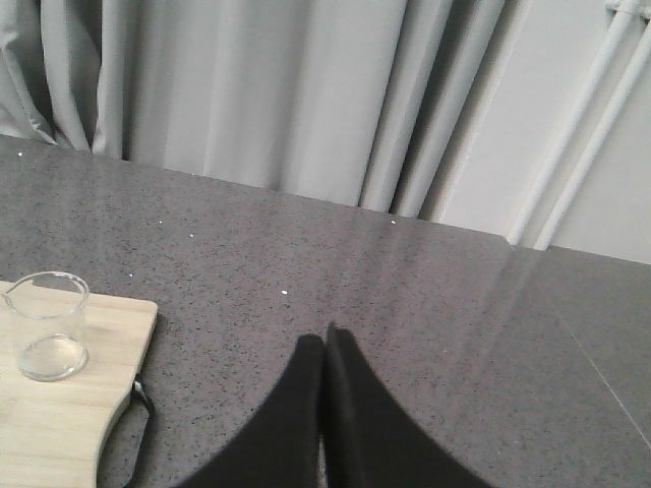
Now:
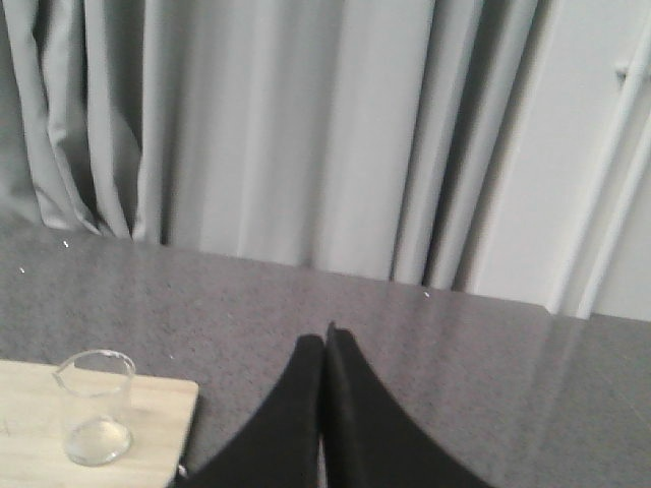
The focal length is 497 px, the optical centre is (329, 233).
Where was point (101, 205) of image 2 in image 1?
[57, 116]
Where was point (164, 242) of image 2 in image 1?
[125, 157]
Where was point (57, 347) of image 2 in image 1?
[10, 261]
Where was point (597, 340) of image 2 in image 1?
[551, 271]
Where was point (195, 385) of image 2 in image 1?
[154, 305]
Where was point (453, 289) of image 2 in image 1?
[419, 217]
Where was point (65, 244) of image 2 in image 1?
[19, 154]
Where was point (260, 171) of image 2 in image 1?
[227, 86]
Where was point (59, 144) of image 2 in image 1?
[10, 48]
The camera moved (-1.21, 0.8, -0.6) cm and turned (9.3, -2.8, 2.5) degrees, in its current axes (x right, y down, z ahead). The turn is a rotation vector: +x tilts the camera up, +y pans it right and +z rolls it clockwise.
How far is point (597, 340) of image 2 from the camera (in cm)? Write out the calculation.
In image 1: (551, 271)
Lens distortion: small
Corrected for the turn = (551, 271) rotated by (-9.3, 2.8, -2.5) degrees = (590, 345)
Parallax in x = 590 - 597 = -7 px, too small to triangulate
Depth ~ 68.9 cm
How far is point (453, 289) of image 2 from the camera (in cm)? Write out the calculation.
In image 1: (419, 217)
Lens distortion: small
Corrected for the turn = (419, 217) rotated by (-9.3, 2.8, -2.5) degrees = (446, 294)
Parallax in x = 446 - 453 = -7 px, too small to triangulate
Depth ~ 78.5 cm
